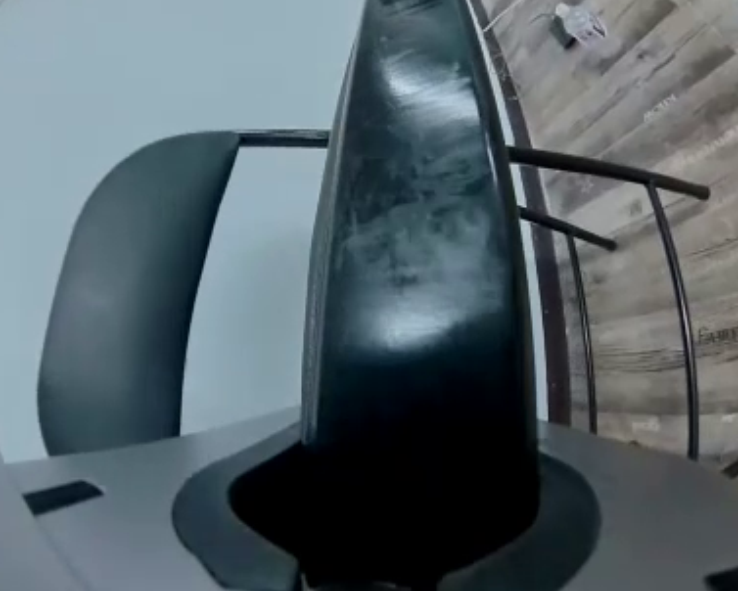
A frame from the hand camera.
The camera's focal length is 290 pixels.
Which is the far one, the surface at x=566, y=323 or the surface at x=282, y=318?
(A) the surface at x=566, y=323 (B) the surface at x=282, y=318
A

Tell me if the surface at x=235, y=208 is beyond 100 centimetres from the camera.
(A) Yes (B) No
B

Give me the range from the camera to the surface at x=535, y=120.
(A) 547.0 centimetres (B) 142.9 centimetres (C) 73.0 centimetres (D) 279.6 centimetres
C

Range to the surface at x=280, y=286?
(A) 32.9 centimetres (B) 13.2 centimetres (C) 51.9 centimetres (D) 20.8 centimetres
C

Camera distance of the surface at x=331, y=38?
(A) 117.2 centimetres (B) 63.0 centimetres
B

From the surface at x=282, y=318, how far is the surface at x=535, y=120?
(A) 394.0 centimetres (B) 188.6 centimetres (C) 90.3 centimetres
C

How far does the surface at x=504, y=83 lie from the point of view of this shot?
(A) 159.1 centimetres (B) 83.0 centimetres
B

